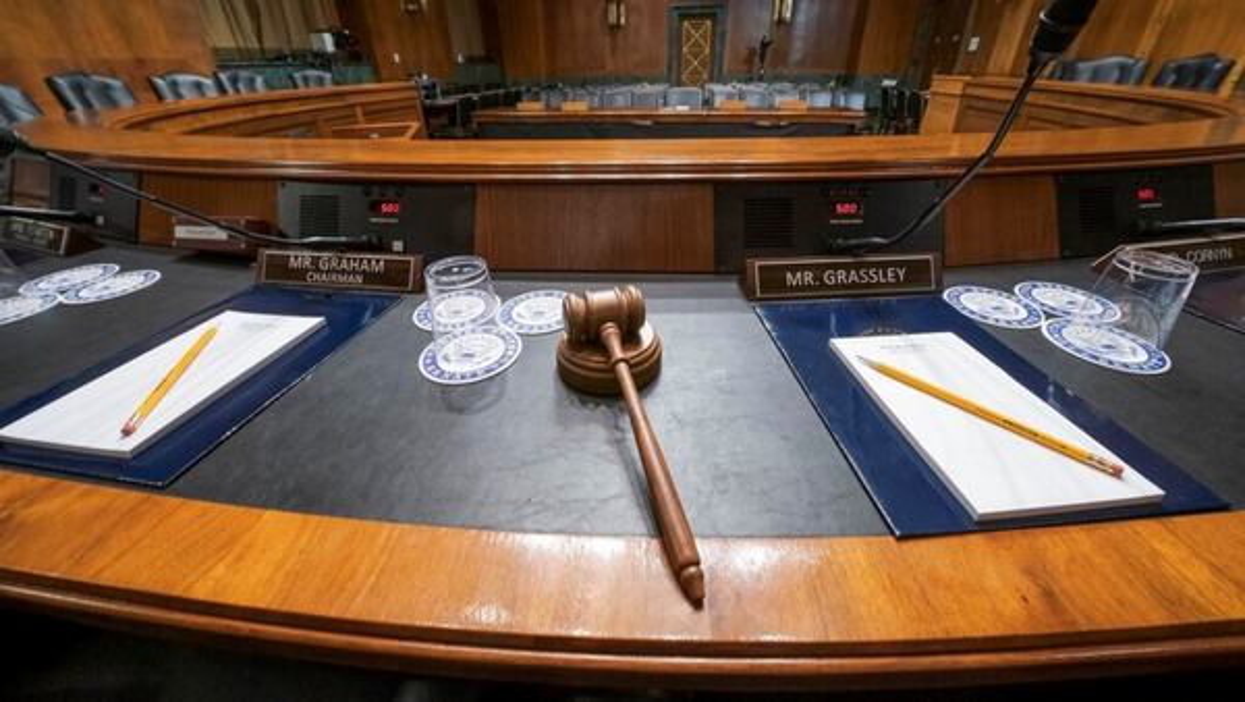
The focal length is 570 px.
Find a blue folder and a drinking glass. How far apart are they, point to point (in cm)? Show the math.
Blue folder: at (891, 445), depth ≈ 37.0 cm
Drinking glass: at (1146, 291), depth ≈ 49.9 cm
Difference across the image ≈ 30.5 cm
Depth difference = 49.9 - 37.0 = 12.9 cm
Distance = √(difference across the image² + depth difference²) = √(30.5² + 12.9²) = 33.1 cm
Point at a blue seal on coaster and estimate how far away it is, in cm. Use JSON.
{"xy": [1107, 345], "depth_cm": 46.8}
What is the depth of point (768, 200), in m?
0.588
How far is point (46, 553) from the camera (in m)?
0.313
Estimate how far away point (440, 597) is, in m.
0.290
